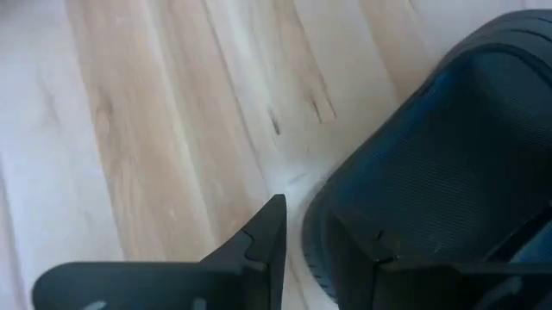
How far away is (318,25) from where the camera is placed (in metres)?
0.179

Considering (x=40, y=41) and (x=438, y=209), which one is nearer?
(x=438, y=209)

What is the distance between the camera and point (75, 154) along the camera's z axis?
142 millimetres

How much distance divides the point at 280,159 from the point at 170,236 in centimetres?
7.0

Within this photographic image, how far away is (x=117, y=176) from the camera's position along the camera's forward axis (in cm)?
14.3

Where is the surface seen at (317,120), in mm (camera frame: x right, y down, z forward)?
(24, -21, 165)

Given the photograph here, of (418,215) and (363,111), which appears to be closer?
(418,215)

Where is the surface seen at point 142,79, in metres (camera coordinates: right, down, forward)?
(-0.075, -0.043, 0.155)

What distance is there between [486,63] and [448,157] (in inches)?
1.82

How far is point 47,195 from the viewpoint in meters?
0.137

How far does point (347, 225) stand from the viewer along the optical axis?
77mm

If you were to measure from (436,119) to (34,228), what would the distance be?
200 mm

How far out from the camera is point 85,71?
0.152 metres

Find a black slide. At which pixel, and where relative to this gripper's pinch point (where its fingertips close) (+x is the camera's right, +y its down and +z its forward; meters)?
(448, 146), offset (0.070, -0.023, 0.022)

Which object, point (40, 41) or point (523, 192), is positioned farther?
point (40, 41)

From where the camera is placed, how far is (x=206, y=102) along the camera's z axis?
157mm

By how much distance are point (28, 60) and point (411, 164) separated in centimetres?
20.6

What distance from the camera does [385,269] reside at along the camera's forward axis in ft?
0.183
